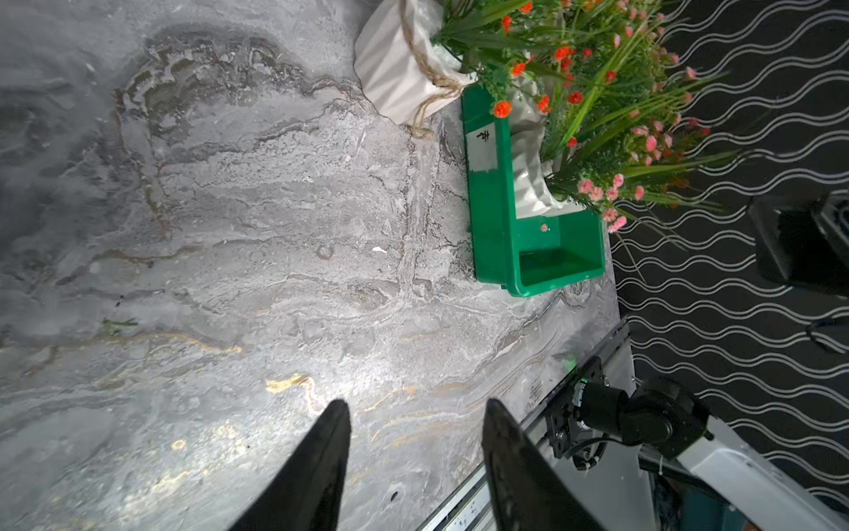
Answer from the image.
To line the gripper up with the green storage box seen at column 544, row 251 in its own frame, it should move 193 millimeters right and 117 millimeters down.
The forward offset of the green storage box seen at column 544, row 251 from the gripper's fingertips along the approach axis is 343 millimeters.
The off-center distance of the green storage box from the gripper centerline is 193 millimeters right.
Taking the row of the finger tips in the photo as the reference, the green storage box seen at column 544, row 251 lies above it.
